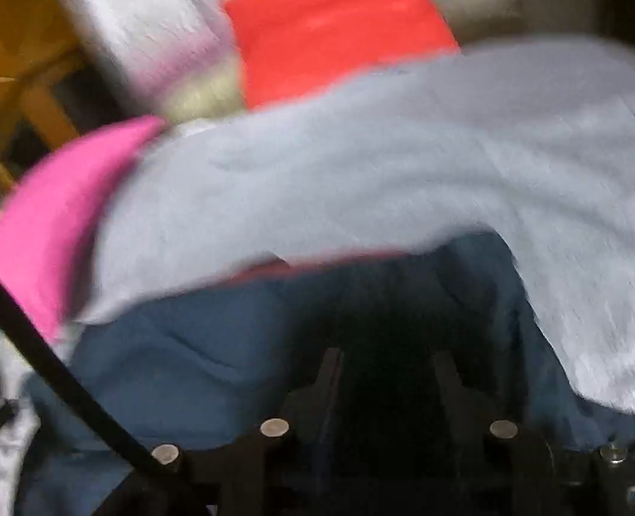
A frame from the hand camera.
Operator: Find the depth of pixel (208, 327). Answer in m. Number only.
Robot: 0.176
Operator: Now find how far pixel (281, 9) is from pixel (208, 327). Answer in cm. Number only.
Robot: 67.0
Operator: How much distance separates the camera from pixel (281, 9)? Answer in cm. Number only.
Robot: 60.2
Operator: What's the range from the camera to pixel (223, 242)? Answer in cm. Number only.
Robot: 40.3
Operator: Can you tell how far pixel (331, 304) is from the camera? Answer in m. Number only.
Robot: 0.169
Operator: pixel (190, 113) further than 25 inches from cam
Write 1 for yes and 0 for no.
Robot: 1
